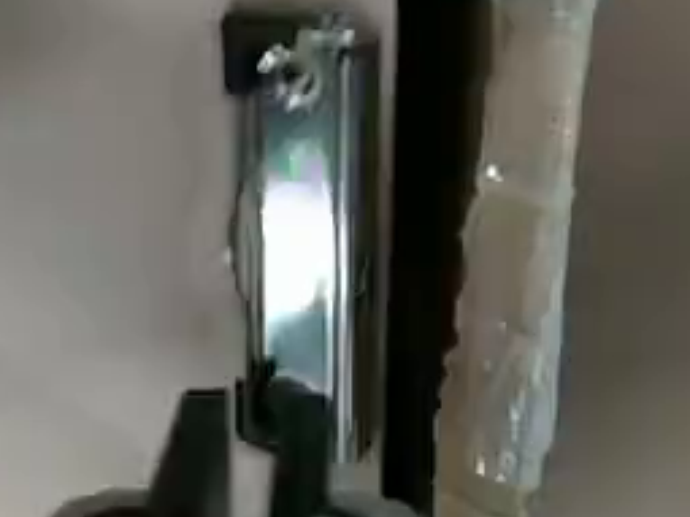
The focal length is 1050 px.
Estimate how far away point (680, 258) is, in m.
0.404
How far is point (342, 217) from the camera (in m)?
0.129
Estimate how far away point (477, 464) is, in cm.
12.0
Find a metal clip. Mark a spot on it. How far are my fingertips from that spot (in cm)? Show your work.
Where the fingertips would meet: at (260, 450), depth ≈ 15.6 cm
Metal clip: at (301, 69), depth ≈ 12.5 cm
Forward = object depth − fingertip depth = 12.5 − 15.6 = -3.1 cm
Right of the fingertips ≈ 0.7 cm
Down from the fingertips ≈ -5.5 cm
Total distance = √(forward² + right² + down²) = √((-3.1)² + 0.7² + (-5.5)²) = 6.4 cm
